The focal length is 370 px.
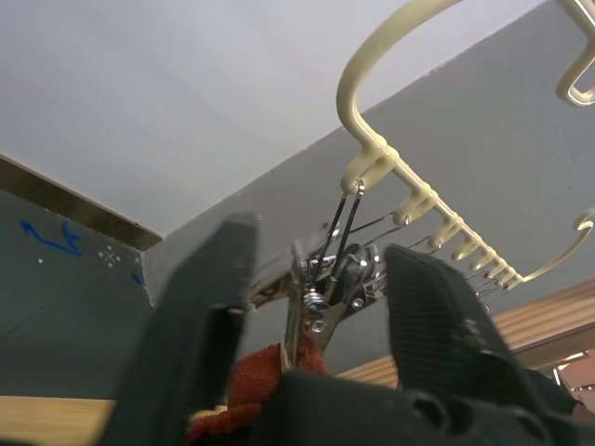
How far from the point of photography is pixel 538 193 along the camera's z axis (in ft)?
2.088

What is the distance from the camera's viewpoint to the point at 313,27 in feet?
2.253

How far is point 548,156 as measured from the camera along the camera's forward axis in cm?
62.8

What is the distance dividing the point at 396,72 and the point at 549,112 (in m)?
0.289

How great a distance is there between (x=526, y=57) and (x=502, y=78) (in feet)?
0.171

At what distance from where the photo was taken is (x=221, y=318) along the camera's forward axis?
6.8cm

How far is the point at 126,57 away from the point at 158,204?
40.2cm

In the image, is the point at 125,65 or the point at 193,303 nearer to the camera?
the point at 193,303

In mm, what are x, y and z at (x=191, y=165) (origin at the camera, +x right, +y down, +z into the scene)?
(-252, -139, 886)

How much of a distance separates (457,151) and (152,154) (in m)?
0.653

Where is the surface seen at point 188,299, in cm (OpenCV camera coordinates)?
(-2.0, 1.4, 7.0)

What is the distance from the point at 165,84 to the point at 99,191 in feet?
1.120

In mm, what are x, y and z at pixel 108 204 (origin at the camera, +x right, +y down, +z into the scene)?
(-474, -47, 927)

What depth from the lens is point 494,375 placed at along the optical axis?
61 millimetres

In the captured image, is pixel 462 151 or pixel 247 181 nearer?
pixel 462 151

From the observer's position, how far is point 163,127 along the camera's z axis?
0.791 m

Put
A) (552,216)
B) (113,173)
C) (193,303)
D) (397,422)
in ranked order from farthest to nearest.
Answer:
(113,173)
(552,216)
(193,303)
(397,422)

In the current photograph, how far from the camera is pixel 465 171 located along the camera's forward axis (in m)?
0.700

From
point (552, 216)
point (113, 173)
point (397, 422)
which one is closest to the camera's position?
point (397, 422)

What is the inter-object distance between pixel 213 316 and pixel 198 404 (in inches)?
0.58

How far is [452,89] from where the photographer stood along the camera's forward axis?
730mm

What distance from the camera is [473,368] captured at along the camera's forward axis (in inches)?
2.49

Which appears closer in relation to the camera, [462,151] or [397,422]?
[397,422]
